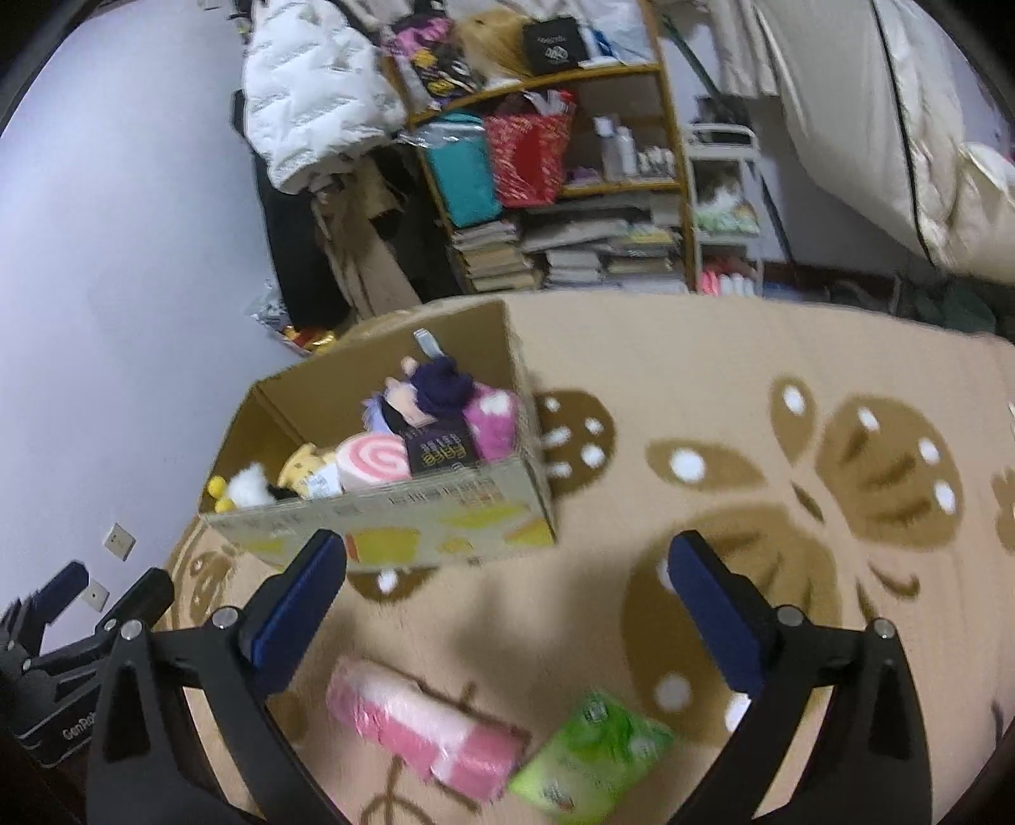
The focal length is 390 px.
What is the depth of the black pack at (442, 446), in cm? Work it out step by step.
True size ≈ 4.5 cm
Endpoints: (407, 455), (474, 439)
Size in pixels = √((474 − 407)² + (455 − 439)²) = 69 px
Distance = focal length × true size ÷ size in pixels = 390 × 4.5 ÷ 69 = 25.4 cm
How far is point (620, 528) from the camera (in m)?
0.253
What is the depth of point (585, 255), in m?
1.037
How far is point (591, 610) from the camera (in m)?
0.220
